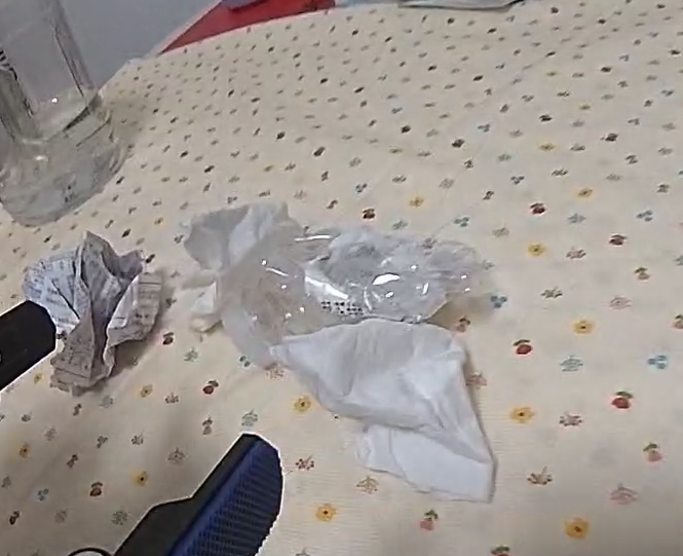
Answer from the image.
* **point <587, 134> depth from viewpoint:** 33.8 cm
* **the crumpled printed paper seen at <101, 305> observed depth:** 29.6 cm
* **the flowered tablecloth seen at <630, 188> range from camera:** 29.2 cm
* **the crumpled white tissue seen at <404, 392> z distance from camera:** 21.4 cm
